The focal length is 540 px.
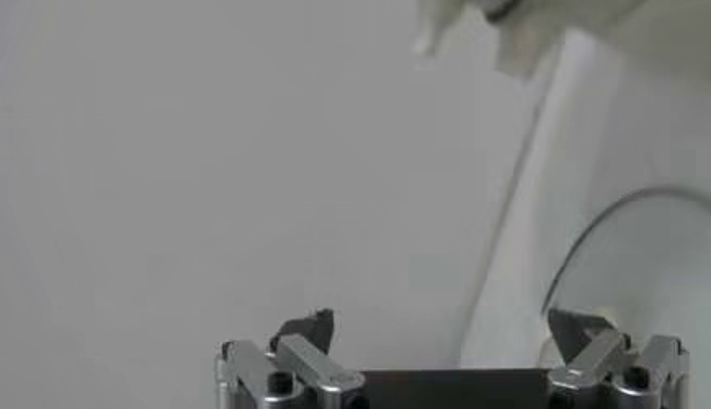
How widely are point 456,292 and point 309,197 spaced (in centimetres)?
23.2

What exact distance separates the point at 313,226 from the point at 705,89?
48.1 cm

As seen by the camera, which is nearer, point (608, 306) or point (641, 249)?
point (641, 249)

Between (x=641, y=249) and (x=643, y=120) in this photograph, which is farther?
(x=643, y=120)

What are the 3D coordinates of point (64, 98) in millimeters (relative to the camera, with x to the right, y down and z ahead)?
(-344, -126, 674)

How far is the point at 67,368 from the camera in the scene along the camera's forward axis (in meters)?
0.770

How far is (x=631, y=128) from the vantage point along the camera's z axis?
41.2 cm

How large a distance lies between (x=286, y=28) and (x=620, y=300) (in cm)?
47.5

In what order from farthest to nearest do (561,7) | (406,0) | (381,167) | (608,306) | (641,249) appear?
(381,167), (406,0), (608,306), (641,249), (561,7)

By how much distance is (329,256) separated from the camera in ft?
2.335

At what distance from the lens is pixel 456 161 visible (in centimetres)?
67.3

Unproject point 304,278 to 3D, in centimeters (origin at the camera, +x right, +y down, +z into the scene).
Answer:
(-6.4, 9.7, 72.1)

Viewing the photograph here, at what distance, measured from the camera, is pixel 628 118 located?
422 millimetres

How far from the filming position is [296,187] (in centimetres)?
69.1

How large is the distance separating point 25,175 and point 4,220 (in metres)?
0.066

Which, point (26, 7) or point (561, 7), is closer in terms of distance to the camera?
point (561, 7)

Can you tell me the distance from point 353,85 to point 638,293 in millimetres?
419

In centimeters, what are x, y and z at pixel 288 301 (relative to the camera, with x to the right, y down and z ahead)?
(-8.7, 12.9, 73.1)

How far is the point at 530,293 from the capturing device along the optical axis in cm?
53.1

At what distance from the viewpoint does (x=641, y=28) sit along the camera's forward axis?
0.284 metres

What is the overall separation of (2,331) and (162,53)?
429mm

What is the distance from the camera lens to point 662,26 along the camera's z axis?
274 millimetres

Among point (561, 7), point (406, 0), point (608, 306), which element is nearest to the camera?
point (561, 7)
